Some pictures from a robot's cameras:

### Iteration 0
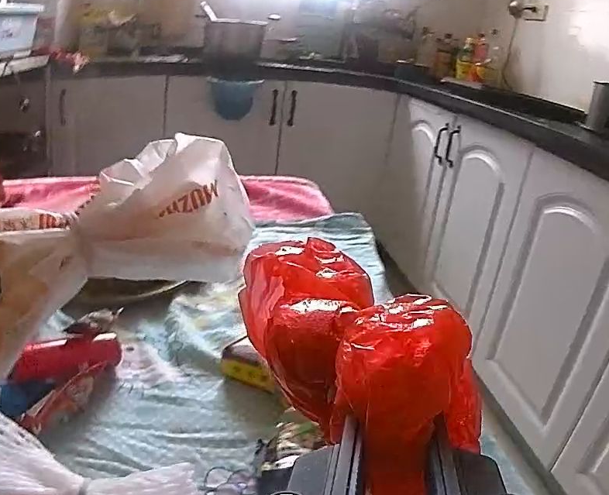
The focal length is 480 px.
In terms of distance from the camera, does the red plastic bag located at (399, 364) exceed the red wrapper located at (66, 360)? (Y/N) N
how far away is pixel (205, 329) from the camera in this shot Approx. 0.41 metres
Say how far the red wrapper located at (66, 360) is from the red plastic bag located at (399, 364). Approx. 0.30 metres
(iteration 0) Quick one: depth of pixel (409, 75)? Approx. 1.79 metres
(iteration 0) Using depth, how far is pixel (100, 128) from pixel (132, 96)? Approx. 0.16 metres

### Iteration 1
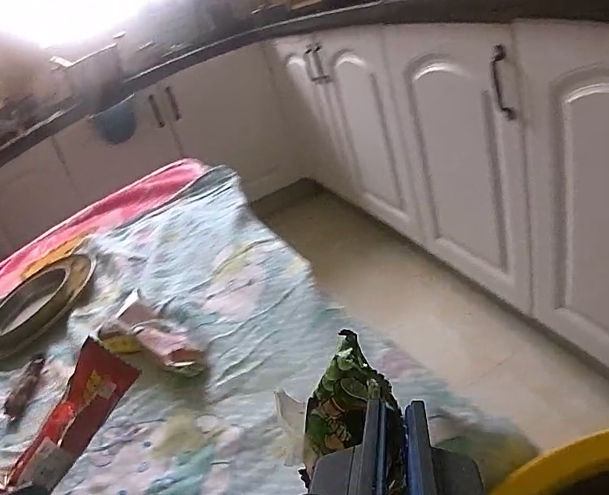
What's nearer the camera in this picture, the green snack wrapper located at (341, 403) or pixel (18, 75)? The green snack wrapper located at (341, 403)
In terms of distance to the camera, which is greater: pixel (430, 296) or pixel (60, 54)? Pixel (60, 54)
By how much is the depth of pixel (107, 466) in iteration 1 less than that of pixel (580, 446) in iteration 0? 0.44 metres
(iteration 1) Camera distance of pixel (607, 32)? Approx. 0.46 metres
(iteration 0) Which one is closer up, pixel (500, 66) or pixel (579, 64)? Pixel (579, 64)
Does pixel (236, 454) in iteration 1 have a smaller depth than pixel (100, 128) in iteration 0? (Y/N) Y
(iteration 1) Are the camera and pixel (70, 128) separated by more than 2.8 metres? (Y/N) N
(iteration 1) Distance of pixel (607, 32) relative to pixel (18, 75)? Approx. 2.17 metres
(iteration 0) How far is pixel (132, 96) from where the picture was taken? Approx. 1.52 metres
